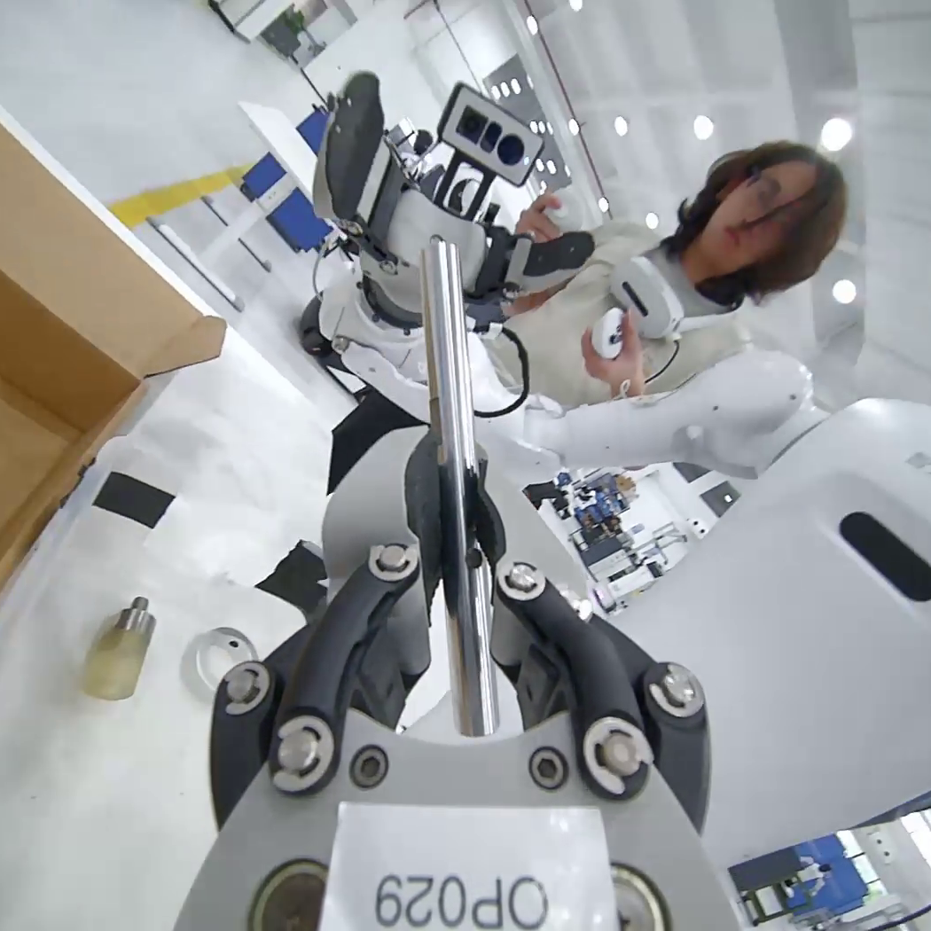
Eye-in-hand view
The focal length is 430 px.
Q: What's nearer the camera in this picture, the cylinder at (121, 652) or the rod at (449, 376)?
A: Going with the rod.
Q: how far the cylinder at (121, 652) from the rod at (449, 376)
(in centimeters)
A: Close to 25.2 cm.
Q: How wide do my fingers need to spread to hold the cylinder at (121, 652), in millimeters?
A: It measures about 29 mm.
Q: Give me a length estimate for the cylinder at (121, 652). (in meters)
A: 0.056 m end to end.
